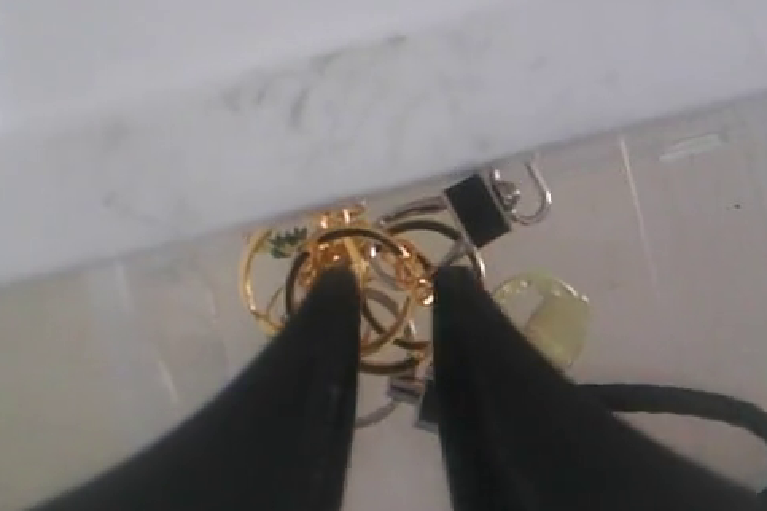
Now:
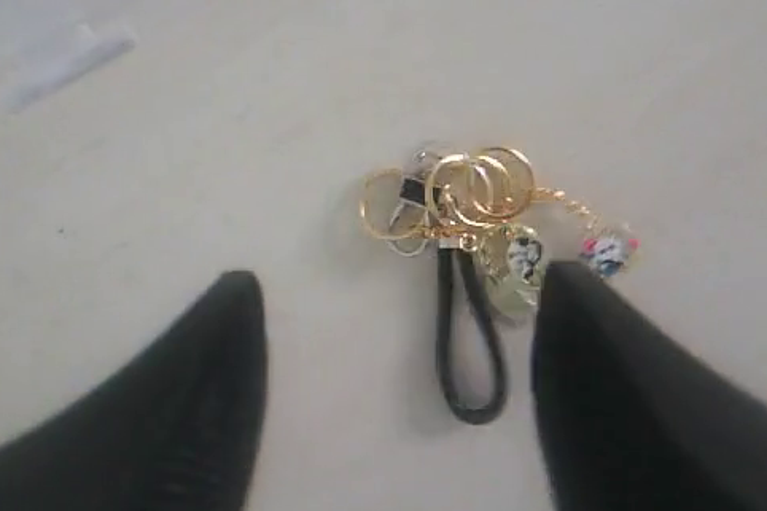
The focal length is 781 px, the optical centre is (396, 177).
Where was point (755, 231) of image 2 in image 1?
out of view
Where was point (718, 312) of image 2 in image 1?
out of view
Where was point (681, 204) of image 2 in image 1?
out of view
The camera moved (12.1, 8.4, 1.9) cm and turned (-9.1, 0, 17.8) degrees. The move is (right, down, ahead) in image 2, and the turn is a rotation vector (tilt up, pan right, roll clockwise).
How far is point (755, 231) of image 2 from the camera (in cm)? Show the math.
Match in image 1: out of view, so can't triangulate
Depth by eye ~ 29.2 cm
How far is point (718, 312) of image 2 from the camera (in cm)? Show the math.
Match in image 1: out of view, so can't triangulate
Depth by eye ~ 29.2 cm
